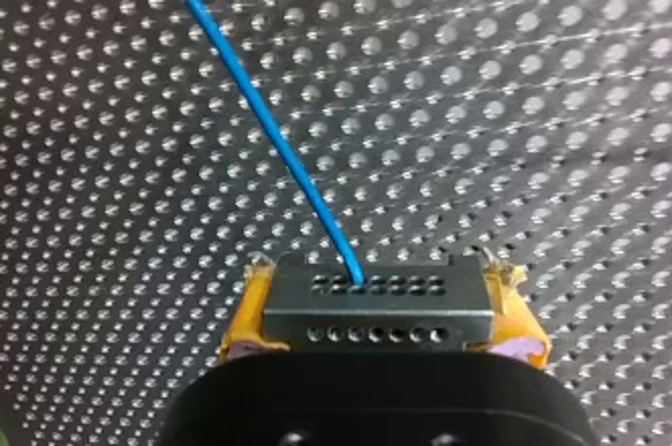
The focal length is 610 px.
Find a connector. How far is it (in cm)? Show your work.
Position in the image: (374, 317)
Edges: (264, 306), (490, 303)
Size in pixels = √((490 − 264)² + (306 − 303)²) = 226 px
Real size ≈ 4.5 cm
Depth = focal length × real size / size in pixels = 610 × 4.5 / 226 = 12.1 cm
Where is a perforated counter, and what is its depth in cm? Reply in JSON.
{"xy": [608, 153], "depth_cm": 30.9}
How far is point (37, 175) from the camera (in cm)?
41.8
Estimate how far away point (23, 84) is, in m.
0.39
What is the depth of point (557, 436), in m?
0.08
